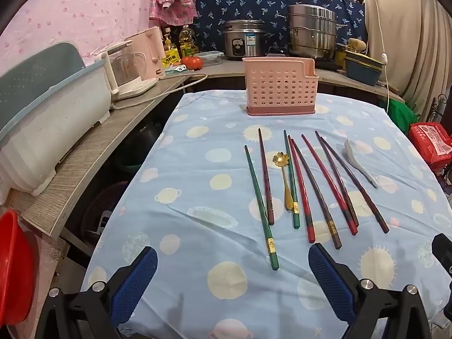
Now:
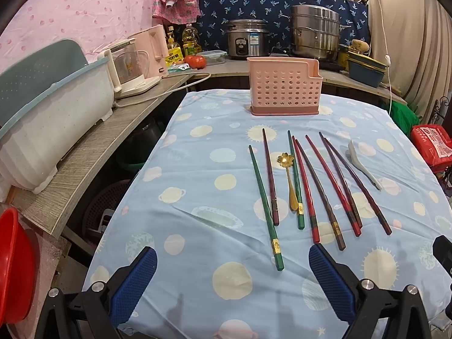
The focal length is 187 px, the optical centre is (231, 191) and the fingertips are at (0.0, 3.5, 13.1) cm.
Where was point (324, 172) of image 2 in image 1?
[319, 170]
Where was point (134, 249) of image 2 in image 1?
[130, 249]
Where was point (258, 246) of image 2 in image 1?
[253, 245]
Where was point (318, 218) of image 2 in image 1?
[313, 217]
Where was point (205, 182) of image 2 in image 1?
[200, 182]
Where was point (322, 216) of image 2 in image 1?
[317, 215]
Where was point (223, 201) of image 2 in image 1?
[218, 201]
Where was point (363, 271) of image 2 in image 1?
[359, 270]
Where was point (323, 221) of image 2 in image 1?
[319, 220]
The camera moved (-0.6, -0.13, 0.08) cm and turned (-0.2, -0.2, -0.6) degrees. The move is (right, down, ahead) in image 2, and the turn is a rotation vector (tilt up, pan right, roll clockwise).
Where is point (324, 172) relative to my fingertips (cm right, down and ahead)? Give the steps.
Same point in image 1: (319, 170)
Lens distortion: too large to triangulate
Estimated depth ≈ 29.5 cm
Right of the camera ≈ 16.1 cm
Down from the camera ≈ -3.3 cm
From the fingertips = (right, down, depth) - fingertips = (16.1, -3.3, 29.5) - (0.0, 3.5, 13.1) = (16.1, -6.8, 16.4) cm
Is that point where the fingertips would close? no
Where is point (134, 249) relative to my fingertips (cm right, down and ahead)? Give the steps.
Same point in image 1: (130, 249)
Lens distortion: too large to triangulate
Estimated depth ≈ 23.3 cm
Right of the camera ≈ -14.0 cm
Down from the camera ≈ 8.3 cm
From the fingertips = (right, down, depth) - fingertips = (-14.0, 8.3, 23.3) - (0.0, 3.5, 13.1) = (-14.0, 4.8, 10.2) cm
Is that point where the fingertips would close? no
